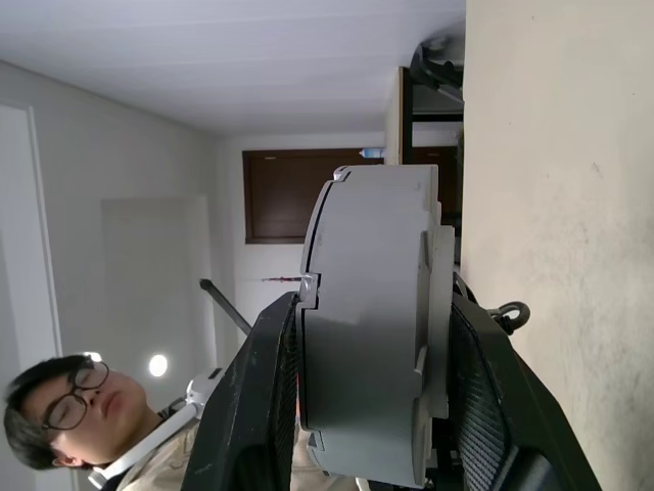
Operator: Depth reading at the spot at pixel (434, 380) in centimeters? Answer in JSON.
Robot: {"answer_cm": 8.4}
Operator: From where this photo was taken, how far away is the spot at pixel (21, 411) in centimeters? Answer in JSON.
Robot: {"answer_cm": 70.7}
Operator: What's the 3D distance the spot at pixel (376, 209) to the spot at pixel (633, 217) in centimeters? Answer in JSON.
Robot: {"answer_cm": 22.0}
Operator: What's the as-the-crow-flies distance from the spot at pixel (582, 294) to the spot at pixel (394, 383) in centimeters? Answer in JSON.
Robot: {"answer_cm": 27.3}
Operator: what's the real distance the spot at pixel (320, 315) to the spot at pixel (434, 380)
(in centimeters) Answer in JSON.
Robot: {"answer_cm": 2.8}
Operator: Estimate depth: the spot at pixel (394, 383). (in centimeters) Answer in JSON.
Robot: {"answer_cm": 8.1}
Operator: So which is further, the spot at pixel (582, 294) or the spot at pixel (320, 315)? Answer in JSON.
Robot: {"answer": "spot at pixel (582, 294)"}
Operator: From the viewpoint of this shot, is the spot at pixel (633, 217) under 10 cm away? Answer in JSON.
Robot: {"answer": false}
